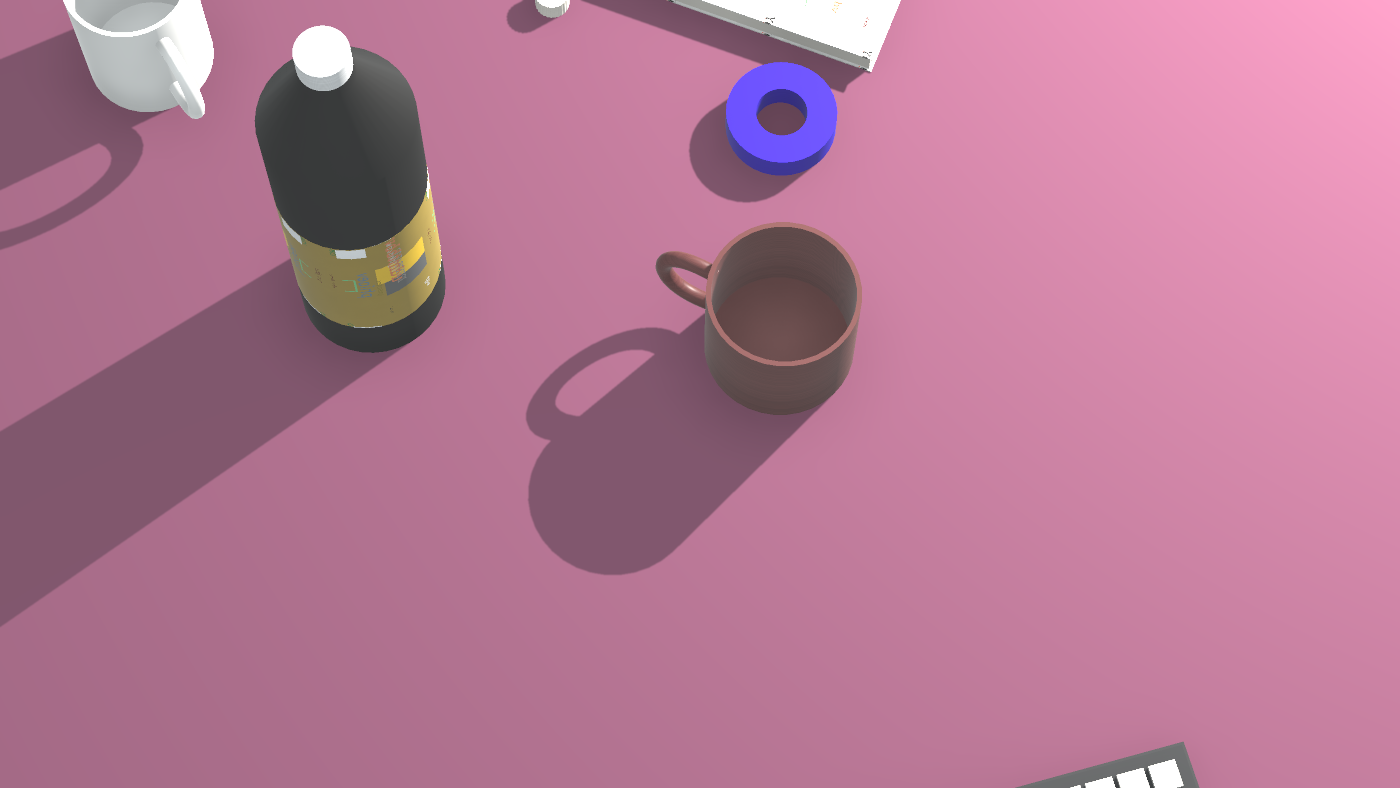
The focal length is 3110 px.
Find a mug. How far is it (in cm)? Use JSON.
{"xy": [775, 315], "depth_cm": 188.9}
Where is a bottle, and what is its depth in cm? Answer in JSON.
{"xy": [352, 192], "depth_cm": 166.8}
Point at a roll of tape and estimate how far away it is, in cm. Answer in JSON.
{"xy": [781, 90], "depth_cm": 193.0}
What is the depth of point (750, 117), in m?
1.920
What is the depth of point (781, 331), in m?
1.886
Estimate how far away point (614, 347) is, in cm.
188.5
